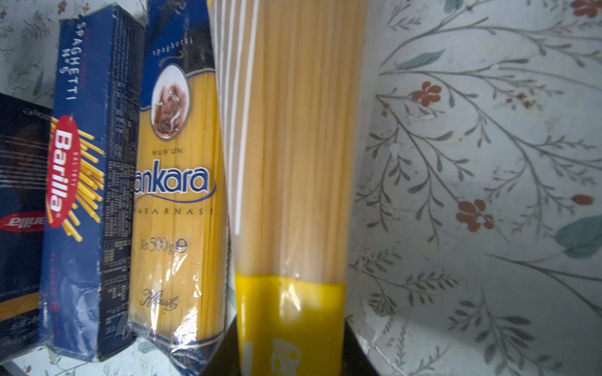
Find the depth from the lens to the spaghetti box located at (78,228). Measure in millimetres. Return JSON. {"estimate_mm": 159}
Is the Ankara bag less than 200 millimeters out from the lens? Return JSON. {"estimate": true}
